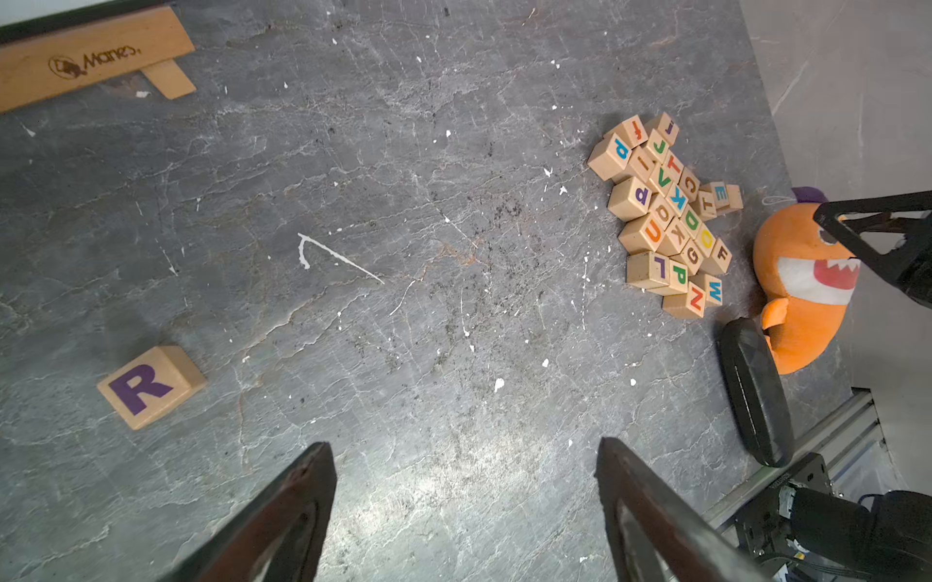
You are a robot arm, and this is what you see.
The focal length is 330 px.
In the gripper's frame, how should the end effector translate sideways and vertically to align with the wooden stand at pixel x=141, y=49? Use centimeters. Left by 17.3 cm / up by 11.2 cm.
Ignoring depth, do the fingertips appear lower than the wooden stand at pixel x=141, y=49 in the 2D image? Yes.
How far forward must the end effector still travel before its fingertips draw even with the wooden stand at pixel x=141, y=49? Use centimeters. About 14.4 cm.
